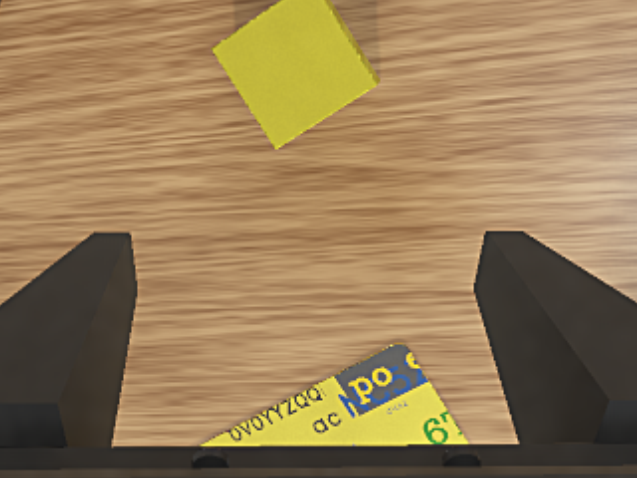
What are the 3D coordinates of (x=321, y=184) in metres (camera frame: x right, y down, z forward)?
(0.001, -0.016, 0.201)

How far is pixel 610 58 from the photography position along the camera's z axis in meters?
0.18

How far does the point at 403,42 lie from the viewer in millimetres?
188

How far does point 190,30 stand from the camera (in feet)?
0.64

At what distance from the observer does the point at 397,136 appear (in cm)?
19.5

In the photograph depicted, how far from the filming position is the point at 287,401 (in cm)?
22.0

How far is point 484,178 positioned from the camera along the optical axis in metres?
0.20

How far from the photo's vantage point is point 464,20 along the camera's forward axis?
18.5cm

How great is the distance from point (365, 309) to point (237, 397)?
2.01 inches

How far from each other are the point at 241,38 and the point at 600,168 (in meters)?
0.10

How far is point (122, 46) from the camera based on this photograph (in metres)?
0.20

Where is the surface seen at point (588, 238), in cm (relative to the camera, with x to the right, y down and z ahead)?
(7.5, -0.1, 19.7)
